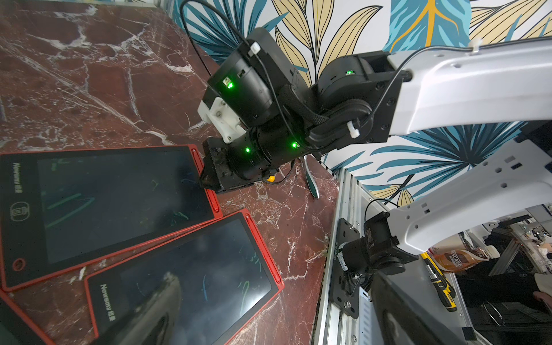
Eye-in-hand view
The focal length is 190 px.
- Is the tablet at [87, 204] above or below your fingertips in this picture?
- above
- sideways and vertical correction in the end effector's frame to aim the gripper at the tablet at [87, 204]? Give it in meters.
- 0.23 meters left, then 0.05 meters down
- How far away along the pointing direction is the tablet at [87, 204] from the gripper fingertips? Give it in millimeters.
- 132 millimeters
